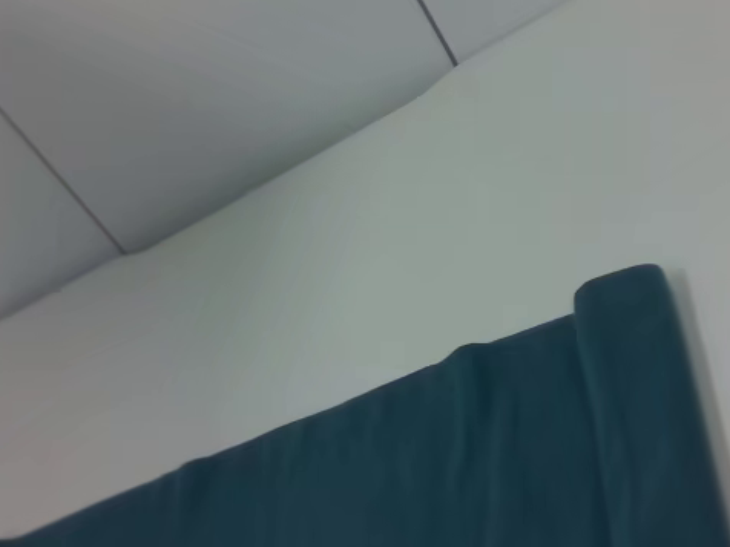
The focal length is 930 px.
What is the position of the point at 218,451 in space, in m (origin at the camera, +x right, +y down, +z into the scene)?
(-0.089, 0.108, 0.564)

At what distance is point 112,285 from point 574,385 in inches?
22.93

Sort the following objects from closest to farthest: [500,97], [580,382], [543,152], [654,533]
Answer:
[654,533]
[580,382]
[543,152]
[500,97]

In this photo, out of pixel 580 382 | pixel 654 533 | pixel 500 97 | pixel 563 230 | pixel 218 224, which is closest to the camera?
pixel 654 533

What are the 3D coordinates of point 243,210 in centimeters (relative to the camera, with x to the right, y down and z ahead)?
(-11.4, -5.9, 86.5)

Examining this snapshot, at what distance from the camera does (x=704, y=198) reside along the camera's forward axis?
0.487 metres

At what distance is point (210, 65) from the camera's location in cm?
83.4

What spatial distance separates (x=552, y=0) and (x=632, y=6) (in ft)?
0.283

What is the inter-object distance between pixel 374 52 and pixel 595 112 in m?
0.257

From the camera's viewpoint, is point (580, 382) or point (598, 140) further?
point (598, 140)

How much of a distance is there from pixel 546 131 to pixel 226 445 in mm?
304

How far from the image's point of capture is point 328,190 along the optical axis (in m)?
0.784

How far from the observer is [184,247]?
2.867ft

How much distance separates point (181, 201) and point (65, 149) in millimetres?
118

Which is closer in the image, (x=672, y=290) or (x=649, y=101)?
(x=672, y=290)

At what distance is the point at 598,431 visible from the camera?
1.310 ft

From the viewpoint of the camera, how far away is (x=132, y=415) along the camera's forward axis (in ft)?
2.185

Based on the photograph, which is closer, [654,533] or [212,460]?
[654,533]

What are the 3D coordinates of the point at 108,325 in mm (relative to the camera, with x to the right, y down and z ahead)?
(-229, 46, 830)

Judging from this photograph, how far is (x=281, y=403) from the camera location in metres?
0.565

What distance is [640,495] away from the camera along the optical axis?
1.186ft

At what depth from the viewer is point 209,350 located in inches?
26.78

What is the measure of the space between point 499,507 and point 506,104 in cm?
39.4
